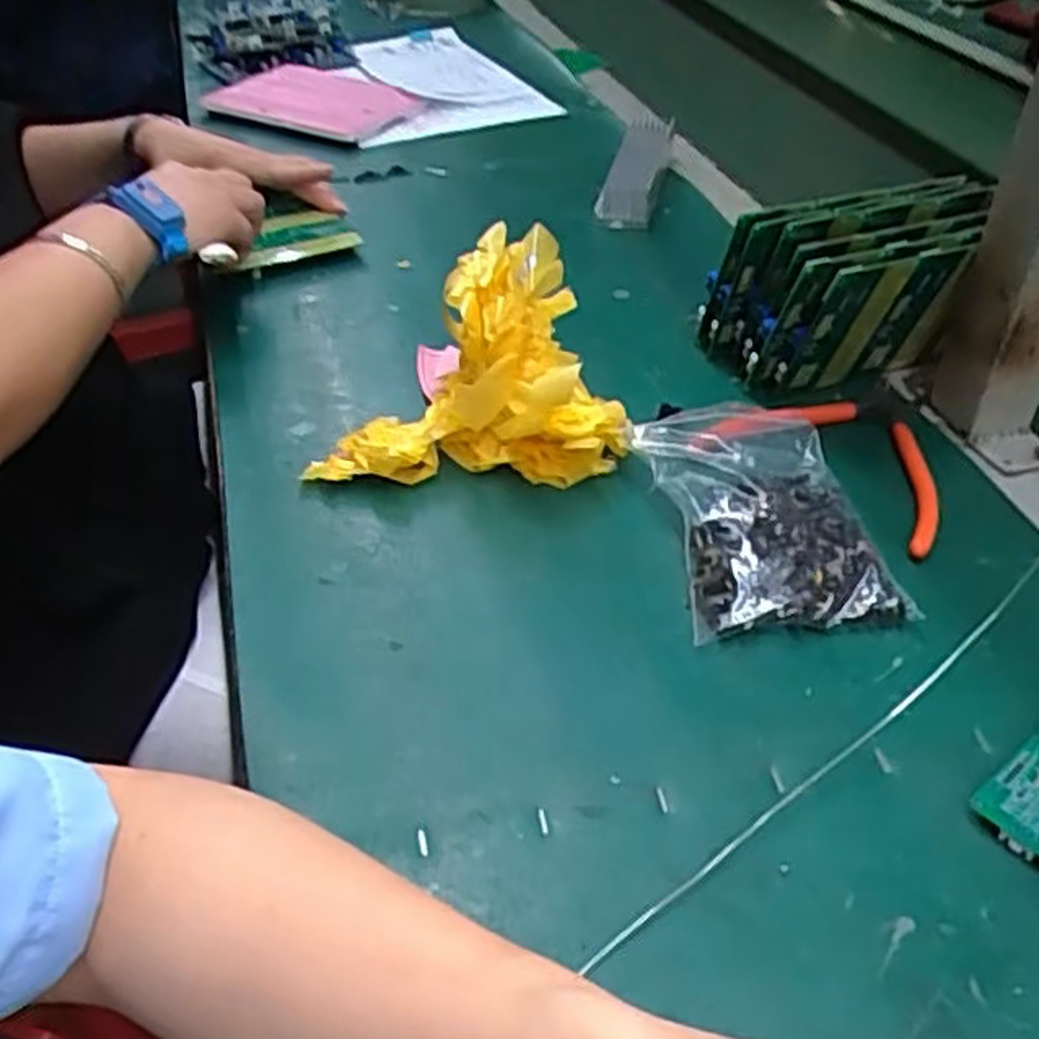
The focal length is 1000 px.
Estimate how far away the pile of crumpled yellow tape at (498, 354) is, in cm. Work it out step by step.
Opposite edges: (309, 463), (617, 461)
Actual size ≈ 16.1 cm
Size in pixels = √((617 - 309)² + (463 - 461)²) = 308 px
Distance from the camera = focal length × actual size / size in pixels = 1000 × 16.1 / 308 = 52.3 cm
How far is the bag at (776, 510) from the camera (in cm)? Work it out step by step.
Opposite edges: (734, 405), (809, 629)
Actual size ≈ 11.7 cm
Size in pixels = √((809 - 734)² + (629 - 405)²) = 236 px
Distance from the camera = focal length × actual size / size in pixels = 1000 × 11.7 / 236 = 49.6 cm
